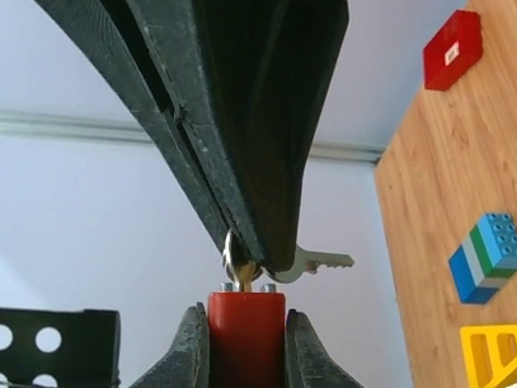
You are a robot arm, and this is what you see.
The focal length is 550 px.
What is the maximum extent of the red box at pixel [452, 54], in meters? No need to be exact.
approximately 0.11 meters
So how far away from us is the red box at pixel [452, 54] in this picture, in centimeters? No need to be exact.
approximately 72 centimeters
